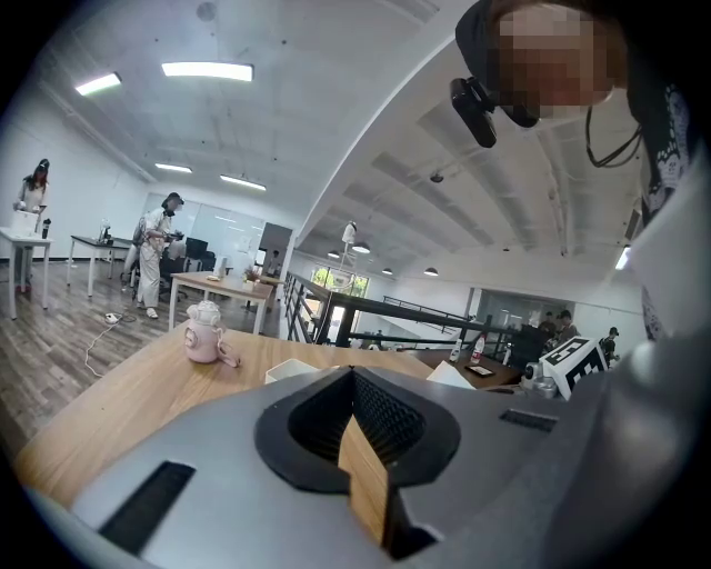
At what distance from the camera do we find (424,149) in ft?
7.52

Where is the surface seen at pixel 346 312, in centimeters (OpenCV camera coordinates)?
(-4.0, 17.1, 101.6)

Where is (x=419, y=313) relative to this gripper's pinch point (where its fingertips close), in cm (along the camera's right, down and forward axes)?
(48.0, 16.0, 106.1)

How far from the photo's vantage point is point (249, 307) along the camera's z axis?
11.256 feet

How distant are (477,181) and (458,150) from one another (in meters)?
0.84

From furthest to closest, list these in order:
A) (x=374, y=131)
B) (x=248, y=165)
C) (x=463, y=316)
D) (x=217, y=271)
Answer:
(x=463, y=316)
(x=248, y=165)
(x=217, y=271)
(x=374, y=131)

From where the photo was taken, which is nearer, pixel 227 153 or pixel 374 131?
pixel 374 131

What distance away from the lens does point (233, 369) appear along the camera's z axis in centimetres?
40.0

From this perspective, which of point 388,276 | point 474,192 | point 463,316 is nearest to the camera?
point 474,192

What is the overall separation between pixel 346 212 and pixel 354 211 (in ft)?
1.11

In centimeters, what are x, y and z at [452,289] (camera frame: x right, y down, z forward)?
(363.8, 16.9, 558.4)

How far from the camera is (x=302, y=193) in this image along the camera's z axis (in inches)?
191.70

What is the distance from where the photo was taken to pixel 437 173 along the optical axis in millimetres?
2036

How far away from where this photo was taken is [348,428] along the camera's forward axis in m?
0.32

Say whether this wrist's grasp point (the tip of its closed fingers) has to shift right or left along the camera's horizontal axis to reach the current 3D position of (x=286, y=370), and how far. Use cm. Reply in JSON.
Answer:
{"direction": "left", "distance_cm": 18.2}

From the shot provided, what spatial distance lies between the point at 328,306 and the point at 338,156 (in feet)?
11.78

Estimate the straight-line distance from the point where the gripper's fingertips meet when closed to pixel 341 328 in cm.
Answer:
93.5

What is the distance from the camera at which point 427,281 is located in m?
6.02

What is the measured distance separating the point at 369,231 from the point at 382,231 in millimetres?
500

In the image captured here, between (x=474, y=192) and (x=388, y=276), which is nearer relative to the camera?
(x=474, y=192)

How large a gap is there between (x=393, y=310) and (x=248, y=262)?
4.74 m

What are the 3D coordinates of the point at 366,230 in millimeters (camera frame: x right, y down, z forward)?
(492, -1994, 5979)

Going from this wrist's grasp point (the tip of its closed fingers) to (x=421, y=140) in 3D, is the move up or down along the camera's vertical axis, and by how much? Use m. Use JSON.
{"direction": "up", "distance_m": 2.405}

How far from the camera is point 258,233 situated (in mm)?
4484

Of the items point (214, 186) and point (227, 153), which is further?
point (214, 186)

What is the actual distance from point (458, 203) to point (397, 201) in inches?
60.41

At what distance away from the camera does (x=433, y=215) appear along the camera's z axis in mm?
4193
